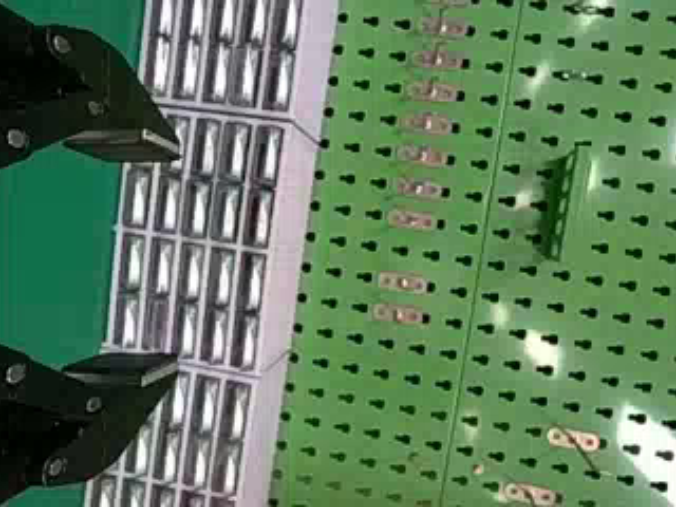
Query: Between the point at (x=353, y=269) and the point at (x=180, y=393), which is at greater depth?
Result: Looks like the point at (x=353, y=269).
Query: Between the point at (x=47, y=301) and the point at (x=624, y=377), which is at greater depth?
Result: Looks like the point at (x=624, y=377).
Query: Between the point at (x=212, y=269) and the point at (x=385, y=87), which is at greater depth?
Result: Looks like the point at (x=385, y=87).
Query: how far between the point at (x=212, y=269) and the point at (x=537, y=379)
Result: Roughly 20.1 inches in a straight line.
